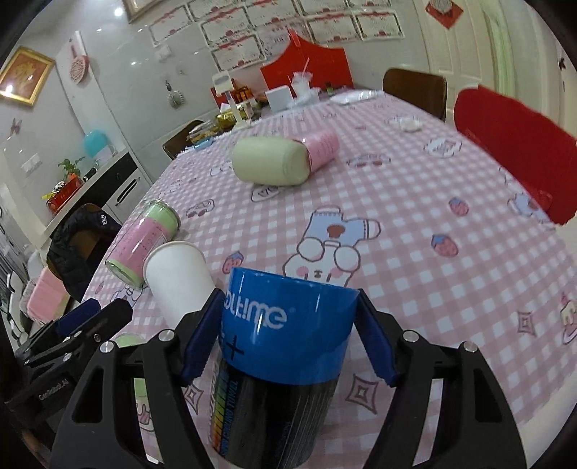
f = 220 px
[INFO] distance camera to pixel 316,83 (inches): 33.1
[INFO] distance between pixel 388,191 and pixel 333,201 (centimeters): 7.2
